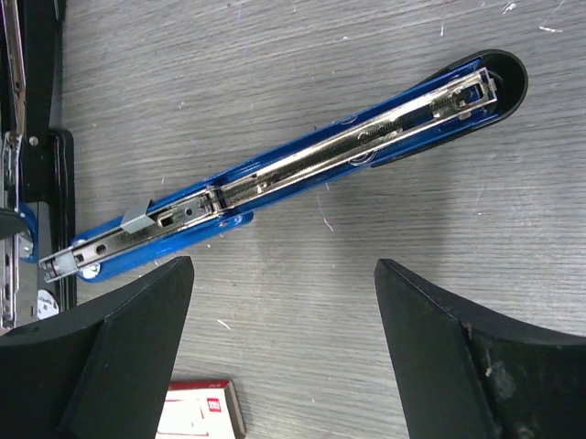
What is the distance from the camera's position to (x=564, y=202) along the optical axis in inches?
5.93

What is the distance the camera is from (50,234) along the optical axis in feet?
0.86

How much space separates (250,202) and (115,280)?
14.0cm

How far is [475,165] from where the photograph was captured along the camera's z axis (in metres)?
0.16

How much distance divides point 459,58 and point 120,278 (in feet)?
0.80

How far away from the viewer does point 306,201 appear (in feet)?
0.64

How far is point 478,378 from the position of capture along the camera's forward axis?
0.230ft

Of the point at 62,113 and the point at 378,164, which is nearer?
the point at 378,164

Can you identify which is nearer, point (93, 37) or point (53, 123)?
point (93, 37)

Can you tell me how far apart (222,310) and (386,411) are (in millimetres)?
111

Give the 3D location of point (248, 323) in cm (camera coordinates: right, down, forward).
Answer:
(-2.4, 6.1, 22.0)

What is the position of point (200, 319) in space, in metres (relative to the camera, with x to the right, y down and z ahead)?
(-0.057, 0.062, 0.233)

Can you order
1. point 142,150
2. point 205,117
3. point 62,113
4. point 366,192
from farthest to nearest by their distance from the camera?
point 62,113, point 142,150, point 205,117, point 366,192

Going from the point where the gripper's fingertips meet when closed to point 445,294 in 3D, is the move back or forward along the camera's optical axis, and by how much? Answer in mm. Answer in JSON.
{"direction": "back", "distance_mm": 48}

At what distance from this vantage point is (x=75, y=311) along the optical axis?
0.295 feet

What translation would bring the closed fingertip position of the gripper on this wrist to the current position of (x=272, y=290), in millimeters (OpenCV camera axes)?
(-7, 21, 61)

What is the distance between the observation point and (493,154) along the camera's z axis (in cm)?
15.8

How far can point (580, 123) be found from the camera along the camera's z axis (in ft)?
0.47

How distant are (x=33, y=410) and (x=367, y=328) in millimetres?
159

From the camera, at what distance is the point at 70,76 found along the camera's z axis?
0.24m

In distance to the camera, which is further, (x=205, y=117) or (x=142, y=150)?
(x=142, y=150)

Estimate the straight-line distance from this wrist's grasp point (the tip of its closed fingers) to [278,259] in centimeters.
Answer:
5.6

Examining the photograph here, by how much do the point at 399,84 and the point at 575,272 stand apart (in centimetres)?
11.3

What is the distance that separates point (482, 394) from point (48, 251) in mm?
289

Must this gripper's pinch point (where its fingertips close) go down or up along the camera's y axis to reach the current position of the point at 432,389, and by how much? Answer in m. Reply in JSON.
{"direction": "down", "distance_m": 0.025}

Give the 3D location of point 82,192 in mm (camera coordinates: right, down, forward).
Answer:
(-147, -22, 255)

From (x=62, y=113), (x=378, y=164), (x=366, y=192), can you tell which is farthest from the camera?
(x=62, y=113)
